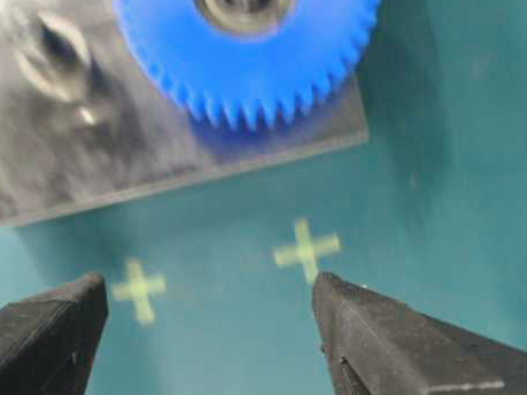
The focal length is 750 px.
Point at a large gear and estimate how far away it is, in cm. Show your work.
Pixel: (227, 74)
Edges: (137, 59), (358, 59)
Apparent size = 358 - 137 = 221 px
Actual size ≈ 7.0 cm
Distance = focal length · actual size / apparent size = 750 · 7.0 / 221 = 23.8 cm
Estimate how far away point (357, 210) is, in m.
0.309
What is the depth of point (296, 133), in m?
0.287
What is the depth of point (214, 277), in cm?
31.2
